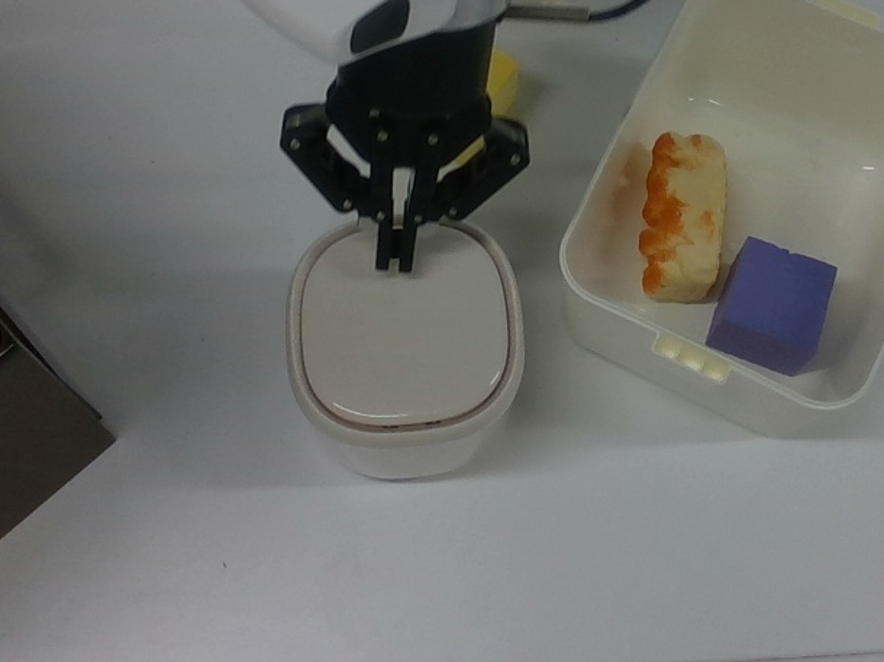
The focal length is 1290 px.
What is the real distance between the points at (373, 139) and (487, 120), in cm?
5.8
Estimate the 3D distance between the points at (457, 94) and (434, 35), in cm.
3.4
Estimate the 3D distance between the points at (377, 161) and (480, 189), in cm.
5.8
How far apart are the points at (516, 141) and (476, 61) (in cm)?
7.2
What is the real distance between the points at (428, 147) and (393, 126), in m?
0.020
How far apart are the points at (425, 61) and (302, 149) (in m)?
0.100
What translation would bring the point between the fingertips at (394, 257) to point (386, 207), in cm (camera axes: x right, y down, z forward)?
-0.2, -3.0, -4.0
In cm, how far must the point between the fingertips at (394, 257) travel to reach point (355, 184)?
5.9
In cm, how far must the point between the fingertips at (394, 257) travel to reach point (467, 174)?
6.8
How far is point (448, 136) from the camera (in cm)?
65.4
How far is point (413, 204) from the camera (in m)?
0.682
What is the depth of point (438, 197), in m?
0.688
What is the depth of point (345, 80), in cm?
62.4
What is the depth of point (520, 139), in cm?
66.9
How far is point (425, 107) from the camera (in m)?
0.610
